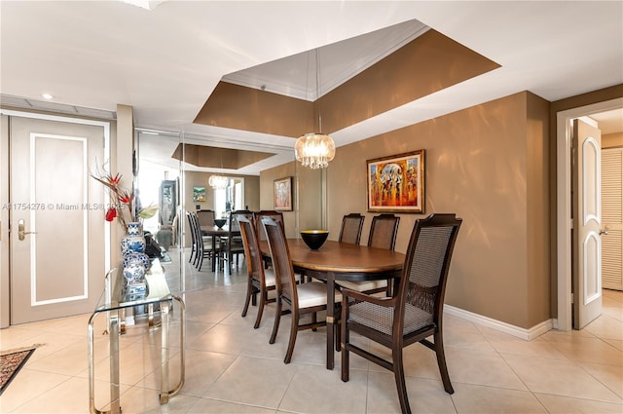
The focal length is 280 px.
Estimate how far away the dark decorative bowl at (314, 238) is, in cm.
282.4
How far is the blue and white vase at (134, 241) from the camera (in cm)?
205.5
